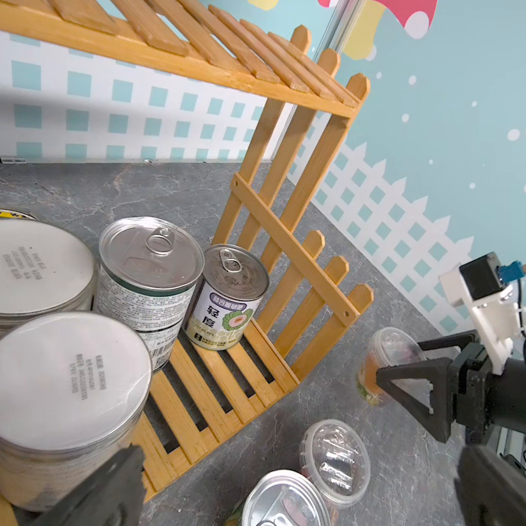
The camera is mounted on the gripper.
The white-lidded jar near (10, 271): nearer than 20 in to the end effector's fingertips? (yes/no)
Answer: yes
